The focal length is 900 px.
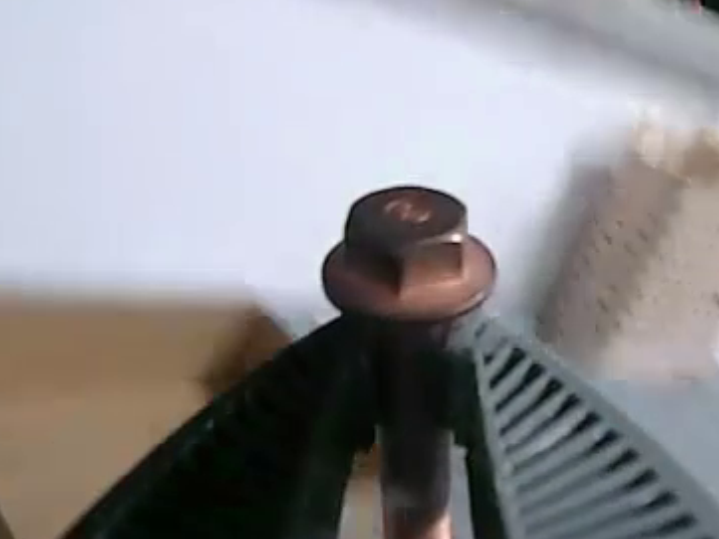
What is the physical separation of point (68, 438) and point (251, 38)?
8.51 inches

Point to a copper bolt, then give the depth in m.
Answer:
(411, 368), 0.124 m

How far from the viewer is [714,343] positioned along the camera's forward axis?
67.0 cm

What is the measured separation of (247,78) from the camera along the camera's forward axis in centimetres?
48.1

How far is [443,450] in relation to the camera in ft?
0.446

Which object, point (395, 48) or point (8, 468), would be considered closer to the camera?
point (8, 468)

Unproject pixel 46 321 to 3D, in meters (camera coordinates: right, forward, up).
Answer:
(-0.129, 0.390, -0.021)

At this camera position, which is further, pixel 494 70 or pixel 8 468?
pixel 494 70

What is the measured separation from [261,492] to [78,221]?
16.01 inches

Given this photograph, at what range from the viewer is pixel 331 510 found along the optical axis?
10.5cm

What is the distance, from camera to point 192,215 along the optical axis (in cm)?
50.7

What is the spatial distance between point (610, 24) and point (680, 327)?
234 mm

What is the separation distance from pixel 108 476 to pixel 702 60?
0.455 meters

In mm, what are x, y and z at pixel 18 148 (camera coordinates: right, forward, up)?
(-163, 446, 59)

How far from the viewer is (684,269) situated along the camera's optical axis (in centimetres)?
61.2

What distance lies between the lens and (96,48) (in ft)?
1.441

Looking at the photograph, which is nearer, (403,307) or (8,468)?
(403,307)

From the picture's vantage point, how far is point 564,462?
97mm
